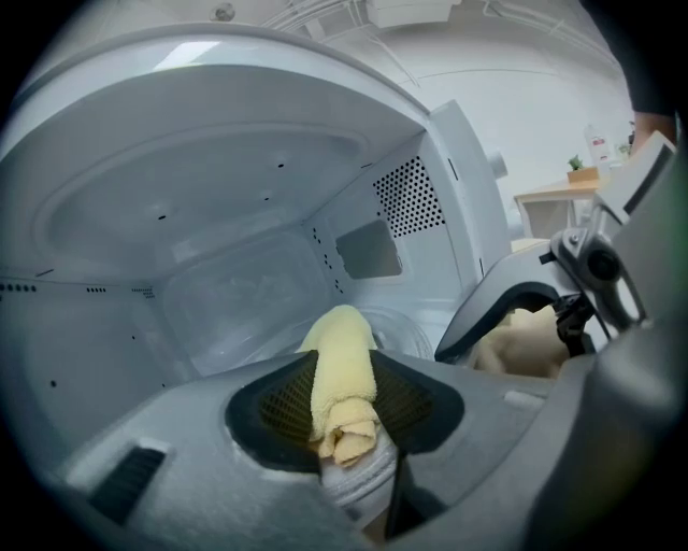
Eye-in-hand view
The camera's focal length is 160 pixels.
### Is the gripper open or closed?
The gripper is closed on something it is holding.

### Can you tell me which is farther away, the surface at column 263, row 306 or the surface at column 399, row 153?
The surface at column 263, row 306, I'd say.

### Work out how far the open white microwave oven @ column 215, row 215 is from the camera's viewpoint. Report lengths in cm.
It's about 15.0 centimetres away.

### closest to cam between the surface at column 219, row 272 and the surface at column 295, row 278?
Looks like the surface at column 219, row 272.

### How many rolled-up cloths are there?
There is one rolled-up cloth.

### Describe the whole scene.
A gripper is holding a pale yellow rolled cloth at the opening of a white microwave. The microwave's interior is empty apart from its clear turntable. In the background on the right there is a table with a small green plant and a bottle, and part of a person's arm is visible.

